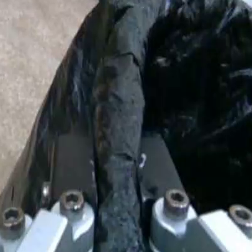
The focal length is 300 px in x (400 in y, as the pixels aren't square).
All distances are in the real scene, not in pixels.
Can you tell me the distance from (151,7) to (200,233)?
0.102m

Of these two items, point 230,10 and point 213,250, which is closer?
point 213,250

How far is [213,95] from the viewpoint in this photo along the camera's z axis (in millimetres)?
219

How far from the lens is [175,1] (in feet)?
0.574

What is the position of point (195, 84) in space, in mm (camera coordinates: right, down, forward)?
(45, -21, 212)

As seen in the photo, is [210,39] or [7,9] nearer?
[210,39]

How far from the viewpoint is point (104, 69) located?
128mm

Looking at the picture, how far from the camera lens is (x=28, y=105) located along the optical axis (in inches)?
21.16

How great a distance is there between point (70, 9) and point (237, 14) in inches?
26.96

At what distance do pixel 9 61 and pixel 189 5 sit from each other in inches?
18.13

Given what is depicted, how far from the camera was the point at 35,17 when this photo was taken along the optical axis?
0.689m

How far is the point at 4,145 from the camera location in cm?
45.9

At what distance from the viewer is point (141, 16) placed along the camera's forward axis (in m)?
0.151

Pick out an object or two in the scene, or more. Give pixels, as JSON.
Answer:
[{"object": "black liner", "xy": [118, 175]}]

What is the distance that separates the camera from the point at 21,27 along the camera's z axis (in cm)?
63.5

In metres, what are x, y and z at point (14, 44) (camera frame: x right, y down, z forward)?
(-0.226, -0.124, 0.589)

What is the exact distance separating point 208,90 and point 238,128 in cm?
3.1

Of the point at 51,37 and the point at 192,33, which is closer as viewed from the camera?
the point at 192,33
